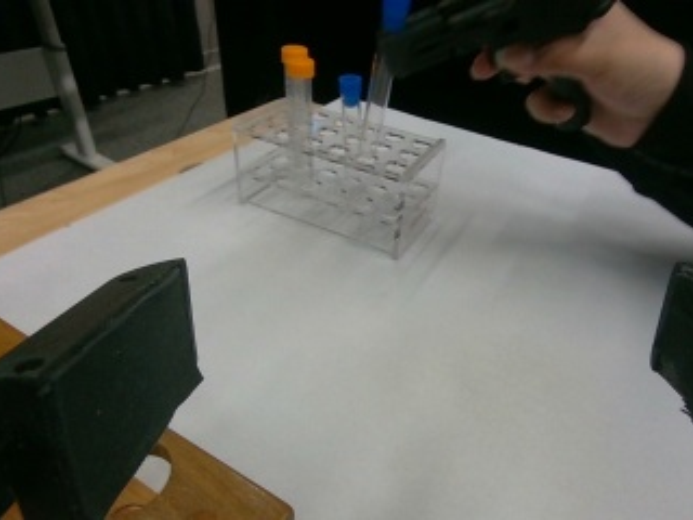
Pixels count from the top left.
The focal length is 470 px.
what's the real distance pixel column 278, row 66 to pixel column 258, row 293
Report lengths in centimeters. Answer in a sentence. The actual distance between pixel column 278, row 66 and pixel column 258, row 293 is close to 134 centimeters.
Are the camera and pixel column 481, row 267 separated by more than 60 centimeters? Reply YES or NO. NO
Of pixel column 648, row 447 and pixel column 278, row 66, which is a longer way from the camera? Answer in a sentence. When pixel column 648, row 447 and pixel column 278, row 66 are compared by camera distance, the farther is pixel column 278, row 66.
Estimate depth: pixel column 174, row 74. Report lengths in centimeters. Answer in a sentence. The camera sees pixel column 174, row 74 at a depth of 247 centimeters.
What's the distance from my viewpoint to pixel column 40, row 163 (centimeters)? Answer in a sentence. From the viewpoint of this photo, pixel column 40, row 163 is 175 centimeters away.
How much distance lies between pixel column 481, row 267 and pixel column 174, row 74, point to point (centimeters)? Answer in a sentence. The straight-line distance between pixel column 481, row 267 and pixel column 174, row 74 is 252 centimeters.
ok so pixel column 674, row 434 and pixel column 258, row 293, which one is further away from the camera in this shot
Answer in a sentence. In this photo, of pixel column 674, row 434 and pixel column 258, row 293, the more distant one is pixel column 258, row 293.
